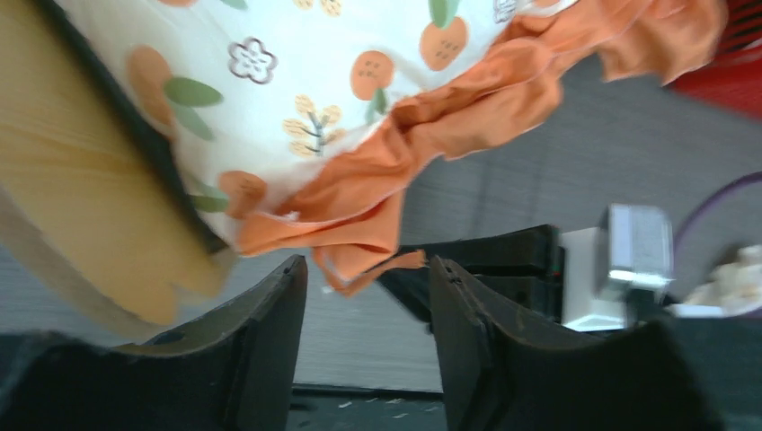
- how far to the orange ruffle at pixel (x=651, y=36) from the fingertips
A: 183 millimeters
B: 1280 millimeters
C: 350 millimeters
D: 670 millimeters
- C
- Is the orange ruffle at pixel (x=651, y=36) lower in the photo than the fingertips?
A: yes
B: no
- B
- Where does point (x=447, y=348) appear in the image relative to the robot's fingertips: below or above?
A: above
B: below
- B
